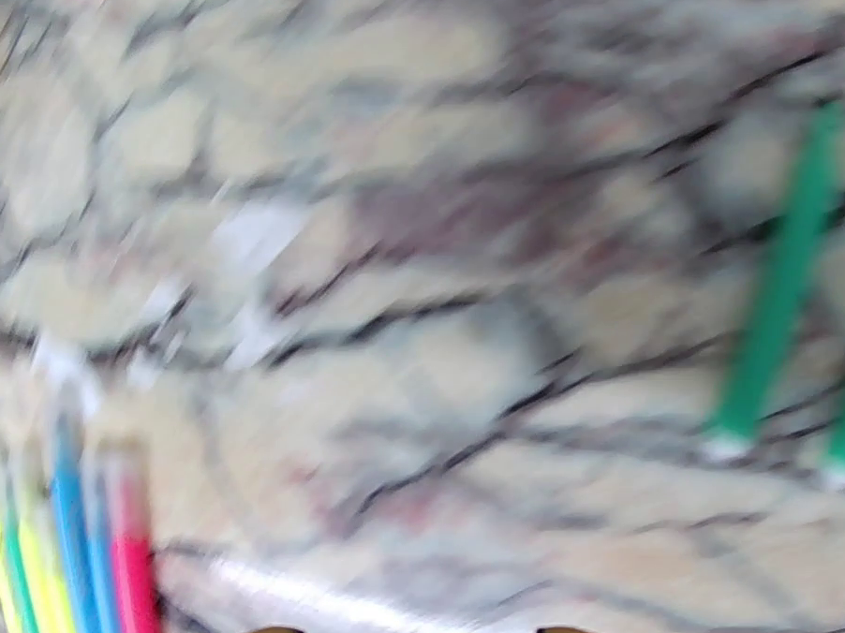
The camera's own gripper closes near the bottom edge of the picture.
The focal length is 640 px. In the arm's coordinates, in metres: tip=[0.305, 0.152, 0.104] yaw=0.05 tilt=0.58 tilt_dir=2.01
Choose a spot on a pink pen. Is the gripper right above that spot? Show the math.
Pink pen: pixel (123, 463)
Spot straight below the gripper: (515, 469)
Error right in the image ≈ -0.160 m
Error up in the image ≈ -0.010 m
Image right, in the arm's axes = (cos(yaw), sin(yaw)) = (cos(0.05), sin(0.05)) = (0.999, 0.050)
Image up, in the arm's axes = (-sin(yaw), cos(yaw)) = (-0.050, 0.999)
Move = error right × image right + error up × image up = -0.160 × (0.999, 0.050) + (-0.010) × (-0.050, 0.999) = (-0.159, -0.018) m
Target = tip + move = (0.305, 0.152) + (-0.159, -0.018) = (0.146, 0.134) m
Distance to move = √((-0.159)² + (-0.018)²) = 0.160 m
Lined up (within 0.02 m)? 0.160 ≥ 0.02, so no
